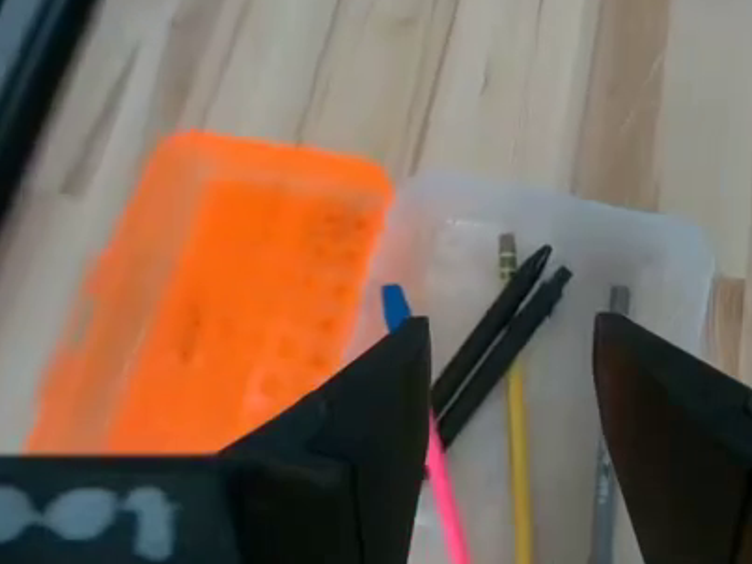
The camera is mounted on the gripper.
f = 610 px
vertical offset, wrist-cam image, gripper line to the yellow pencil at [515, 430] 104 mm down
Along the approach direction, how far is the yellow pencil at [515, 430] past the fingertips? 113 mm
